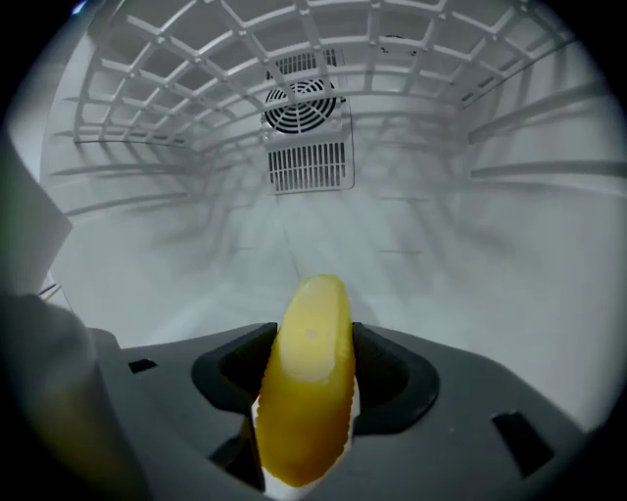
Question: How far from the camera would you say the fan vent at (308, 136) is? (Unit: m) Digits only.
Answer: 0.133

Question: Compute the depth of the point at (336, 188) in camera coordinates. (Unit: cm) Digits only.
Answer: 14.9

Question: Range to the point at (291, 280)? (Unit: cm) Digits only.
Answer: 19.6

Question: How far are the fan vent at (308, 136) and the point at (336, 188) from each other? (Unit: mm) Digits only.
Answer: 64

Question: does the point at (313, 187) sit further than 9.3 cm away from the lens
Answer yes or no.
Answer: Yes

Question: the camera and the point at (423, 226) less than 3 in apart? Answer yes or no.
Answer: No

